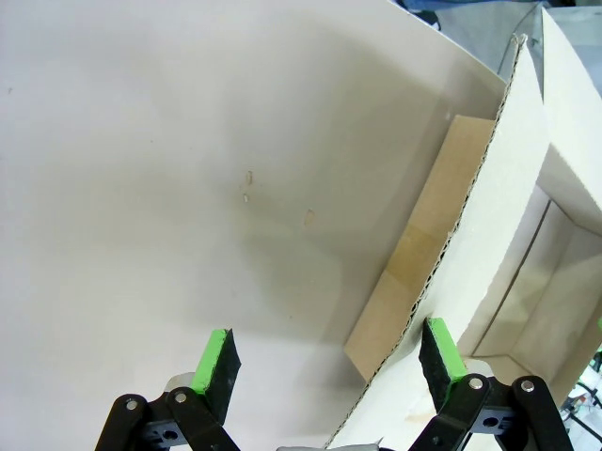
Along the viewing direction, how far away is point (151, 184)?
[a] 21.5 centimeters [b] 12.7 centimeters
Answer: a
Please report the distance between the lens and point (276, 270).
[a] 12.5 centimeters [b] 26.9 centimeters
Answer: b
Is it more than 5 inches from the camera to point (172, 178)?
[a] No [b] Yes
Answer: b
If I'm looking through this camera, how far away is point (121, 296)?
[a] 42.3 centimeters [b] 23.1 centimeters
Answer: b
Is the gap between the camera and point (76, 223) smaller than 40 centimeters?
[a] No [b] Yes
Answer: b
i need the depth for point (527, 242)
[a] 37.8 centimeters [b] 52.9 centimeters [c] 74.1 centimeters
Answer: a
